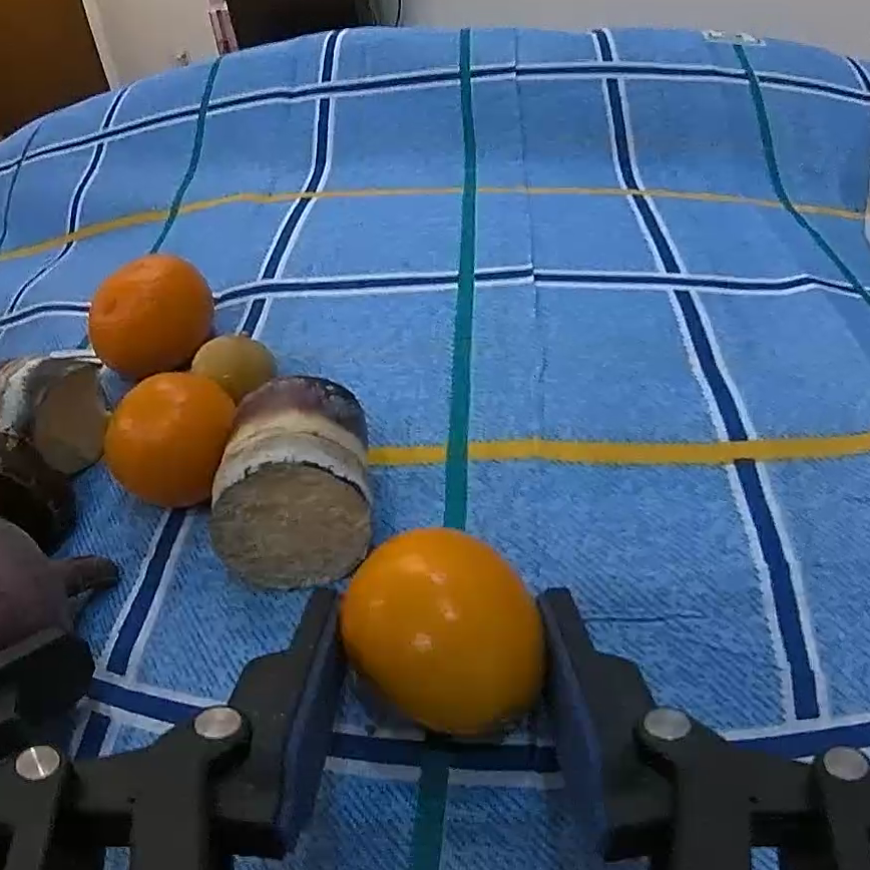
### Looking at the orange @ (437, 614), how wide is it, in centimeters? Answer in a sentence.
In reality, the orange @ (437, 614) is 4.0 cm wide.

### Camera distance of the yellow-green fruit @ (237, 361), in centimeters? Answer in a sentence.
The yellow-green fruit @ (237, 361) sits 17.2 cm from the camera.

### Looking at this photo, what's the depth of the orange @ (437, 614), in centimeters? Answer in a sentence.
The distance between the lens and the orange @ (437, 614) is 10.0 cm.

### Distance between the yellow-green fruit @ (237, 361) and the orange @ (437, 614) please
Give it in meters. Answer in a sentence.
Measured point to point, the yellow-green fruit @ (237, 361) and the orange @ (437, 614) are 0.107 m apart.

